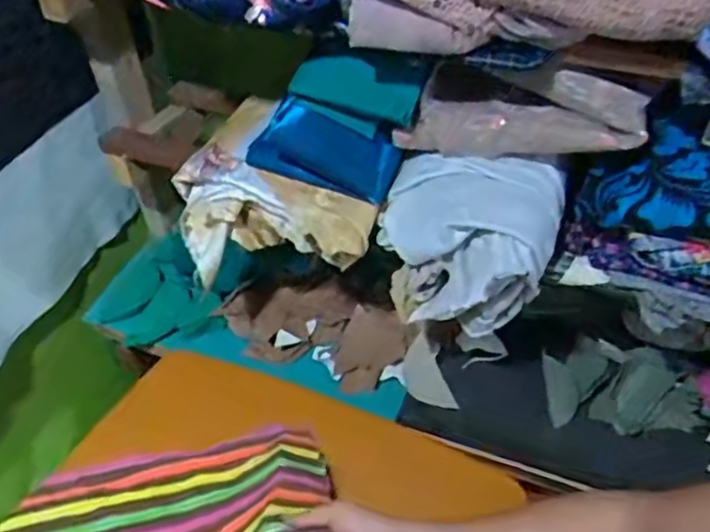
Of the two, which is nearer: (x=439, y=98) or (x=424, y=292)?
(x=439, y=98)

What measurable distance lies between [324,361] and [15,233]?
51.2 cm

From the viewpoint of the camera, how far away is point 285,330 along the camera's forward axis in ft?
3.157

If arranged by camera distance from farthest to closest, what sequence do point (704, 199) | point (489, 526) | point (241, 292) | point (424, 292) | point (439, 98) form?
point (241, 292) → point (424, 292) → point (439, 98) → point (704, 199) → point (489, 526)

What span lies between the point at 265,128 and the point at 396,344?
1.184 feet

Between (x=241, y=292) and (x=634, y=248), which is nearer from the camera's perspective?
(x=634, y=248)

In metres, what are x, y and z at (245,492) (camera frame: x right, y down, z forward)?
(-0.111, 0.229, 0.679)

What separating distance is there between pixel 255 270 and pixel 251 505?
0.437 metres

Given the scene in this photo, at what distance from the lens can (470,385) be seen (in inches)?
35.73

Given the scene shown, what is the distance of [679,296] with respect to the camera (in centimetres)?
67.1

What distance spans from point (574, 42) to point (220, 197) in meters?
0.410

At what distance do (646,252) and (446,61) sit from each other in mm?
265

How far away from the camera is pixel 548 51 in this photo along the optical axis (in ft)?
1.927

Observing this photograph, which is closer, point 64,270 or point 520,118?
point 520,118

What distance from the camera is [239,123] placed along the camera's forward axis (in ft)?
2.776

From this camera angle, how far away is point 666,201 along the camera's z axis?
0.616m

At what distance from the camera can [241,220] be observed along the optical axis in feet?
2.668

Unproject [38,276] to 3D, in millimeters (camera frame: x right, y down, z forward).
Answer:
(-499, 16, 1057)

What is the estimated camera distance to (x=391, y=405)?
902 millimetres

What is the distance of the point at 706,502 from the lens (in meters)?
0.418

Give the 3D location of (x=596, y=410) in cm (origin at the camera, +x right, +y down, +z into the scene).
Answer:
(31.2, 18.7, 86.6)

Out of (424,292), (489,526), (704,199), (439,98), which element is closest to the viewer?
(489,526)

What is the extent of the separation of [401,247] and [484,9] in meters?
0.262
